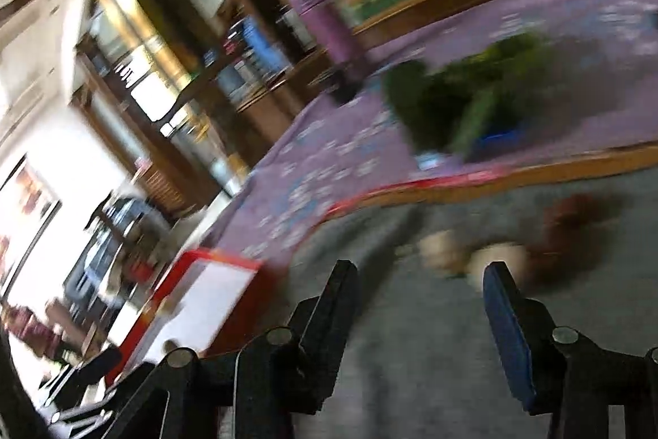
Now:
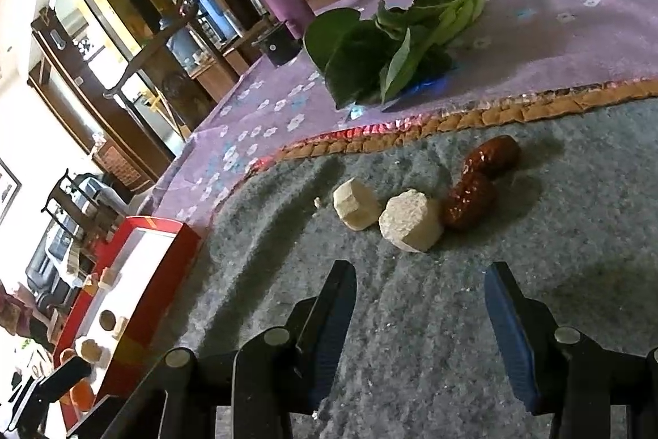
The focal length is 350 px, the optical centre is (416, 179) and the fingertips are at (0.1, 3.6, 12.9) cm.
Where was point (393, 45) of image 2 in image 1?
[464, 98]
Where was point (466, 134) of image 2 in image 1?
[544, 188]
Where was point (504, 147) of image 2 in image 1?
[579, 201]
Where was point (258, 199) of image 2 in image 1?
[340, 243]
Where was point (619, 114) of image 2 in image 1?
out of view
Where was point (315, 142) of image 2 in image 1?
[397, 191]
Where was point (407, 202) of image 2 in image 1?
[498, 253]
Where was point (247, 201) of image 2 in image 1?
[329, 245]
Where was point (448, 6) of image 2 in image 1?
[513, 61]
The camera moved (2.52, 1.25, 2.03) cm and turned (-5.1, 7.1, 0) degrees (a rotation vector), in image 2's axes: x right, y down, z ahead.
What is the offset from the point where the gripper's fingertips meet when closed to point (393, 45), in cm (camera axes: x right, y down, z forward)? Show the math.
Match in image 1: (464, 98)
Lens distortion: too large to triangulate
Depth ~ 26.3 cm
Right of the camera ~ -1.8 cm
Down from the camera ~ -10.7 cm
From the fingertips = (right, down, depth) - fingertips = (-1.8, -10.7, 26.3) - (0.1, 3.6, 12.9) = (-1.9, -14.3, 13.4) cm
Would closing now pinch that exact spot? no
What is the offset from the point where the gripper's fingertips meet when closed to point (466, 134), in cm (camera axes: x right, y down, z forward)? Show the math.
Match in image 1: (544, 188)
Lens distortion: too large to triangulate
Depth ~ 19.5 cm
Right of the camera = (x - centre x) * depth / focal length = (466 - 416) * 19.5 / 350 = 2.8 cm
Down from the camera = (y - centre y) * depth / focal length = (134 - 179) * 19.5 / 350 = -2.5 cm
From the fingertips = (right, down, depth) - fingertips = (2.8, -2.5, 19.5) - (0.1, 3.6, 12.9) = (2.7, -6.1, 6.6) cm
Would closing now pinch that exact spot? no
